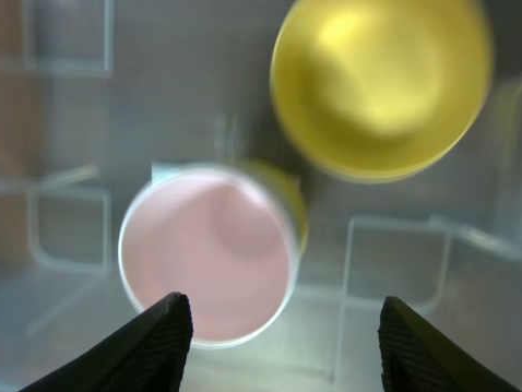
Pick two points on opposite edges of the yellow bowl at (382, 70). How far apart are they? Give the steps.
True size ≈ 11.9 cm
Edge pixels: (271, 90), (487, 90)
Size in the image = 487 − 271 = 216 px
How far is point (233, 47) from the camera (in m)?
0.271
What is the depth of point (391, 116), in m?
0.240
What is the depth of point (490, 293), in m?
0.272
